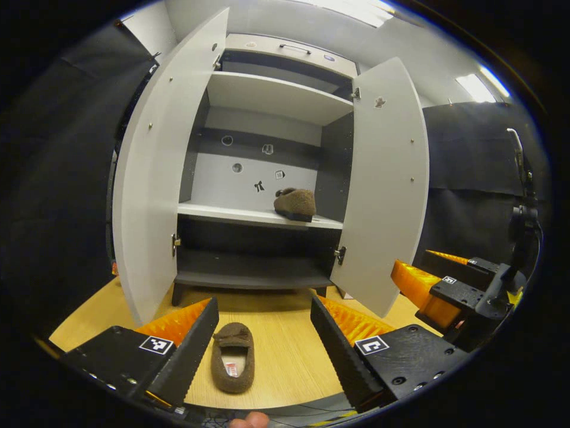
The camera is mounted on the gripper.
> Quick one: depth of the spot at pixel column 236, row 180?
27.6 in
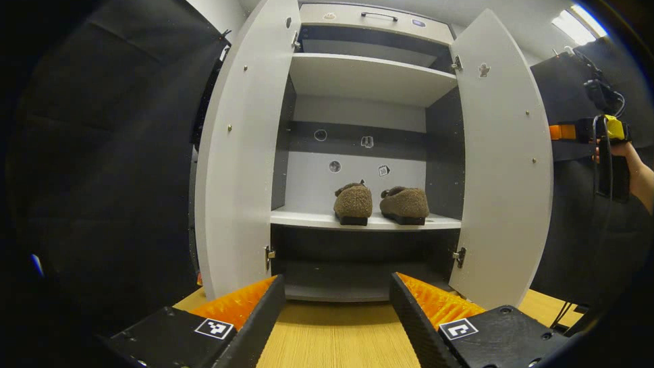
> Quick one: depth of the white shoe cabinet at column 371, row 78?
21.6 in
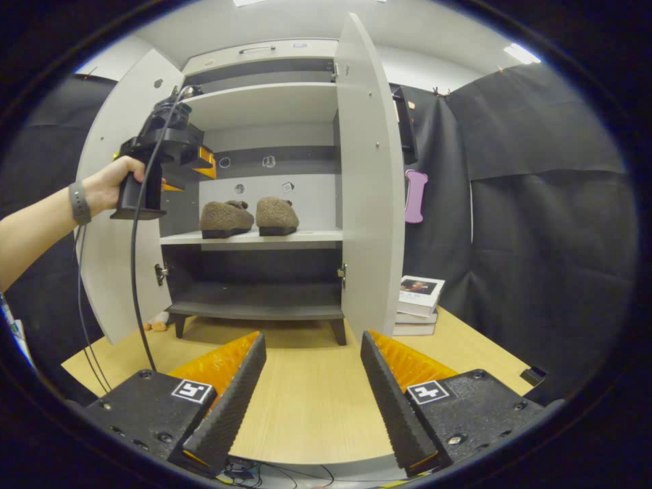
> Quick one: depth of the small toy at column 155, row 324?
18.6 in
